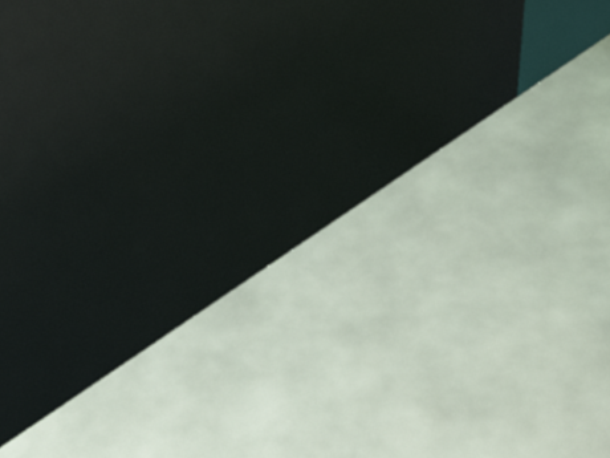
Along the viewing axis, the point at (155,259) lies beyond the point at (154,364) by twenty-nine centimetres.
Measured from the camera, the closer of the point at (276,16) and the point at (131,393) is the point at (131,393).
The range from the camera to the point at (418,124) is one hundred nineteen centimetres.
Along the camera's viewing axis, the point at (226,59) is ninety-one centimetres out.
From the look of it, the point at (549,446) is sixty-one centimetres from the camera.
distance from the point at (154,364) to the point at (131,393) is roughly three centimetres
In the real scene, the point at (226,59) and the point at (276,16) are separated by seven centimetres, point to point.
